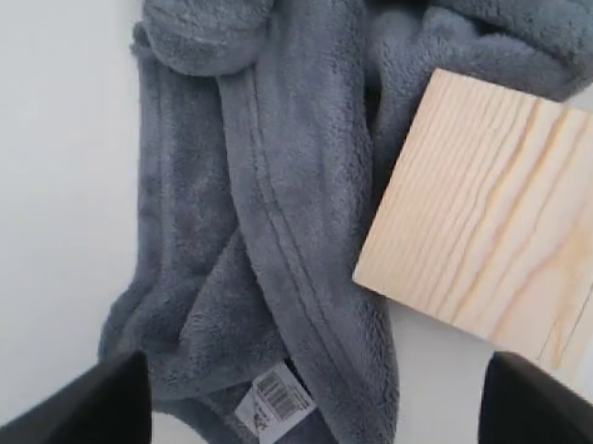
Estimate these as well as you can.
> which way to nudge the arm for the small white label near x=276, y=404, left or right
Options: left | right
left
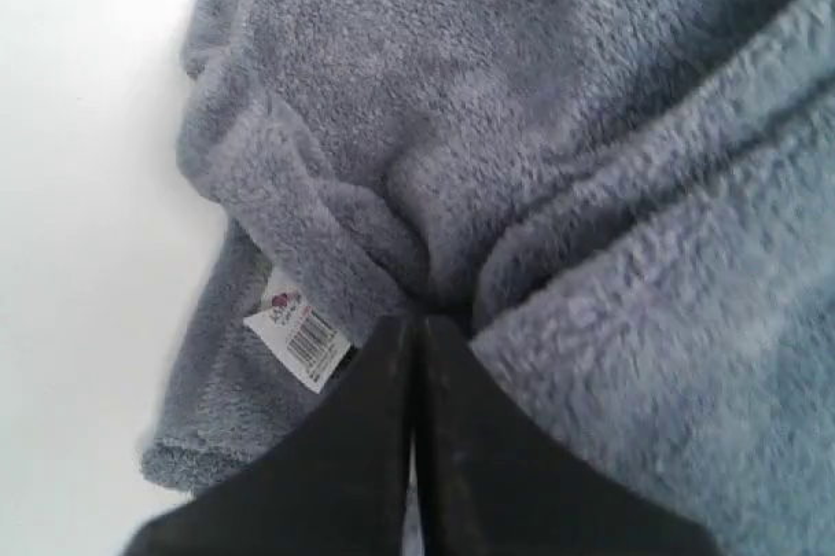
> which way to nudge the arm for the towel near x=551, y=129, left or right
Options: right | left
right
